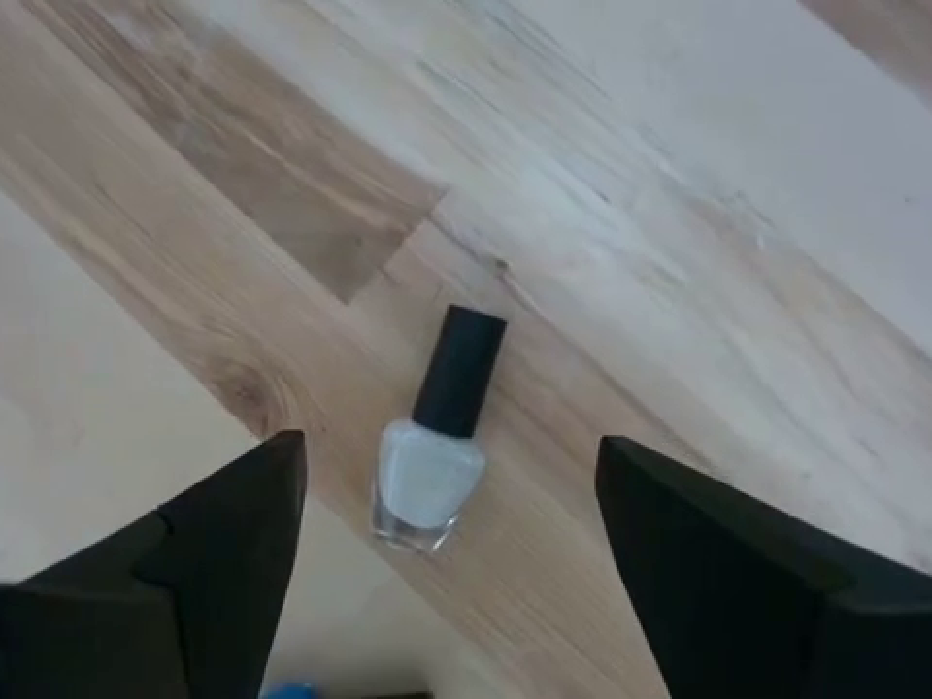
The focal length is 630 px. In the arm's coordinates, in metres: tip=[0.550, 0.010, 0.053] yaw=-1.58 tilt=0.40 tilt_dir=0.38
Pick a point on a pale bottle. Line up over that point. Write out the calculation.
Pale bottle: at (428, 463)
Spot straight below the gripper: (466, 431)
Gap right in the picture ≈ -0.009 m
Gap up in the picture ≈ -0.008 m
Picture right, in the arm's axes = (cos(yaw), sin(yaw)) = (cos(-1.58), sin(-1.58)) = (-0.009, -1.000)
Picture up, in the arm's axes = (-sin(yaw), cos(yaw)) = (1.000, -0.009)
Move = gap right * picture right + gap up * picture up = -0.009 * (-0.009, -1.000) + (-0.008) * (1.000, -0.009) = (-0.008, 0.009) m
Target = tip + move = (0.550, 0.010) + (-0.008, 0.009) = (0.542, 0.019) m
Length of the move = sqrt((-0.008)^2 + 0.009^2) = 0.012 m
Lined up before moving (within 0.02 m)? 0.012 < 0.02, so yes
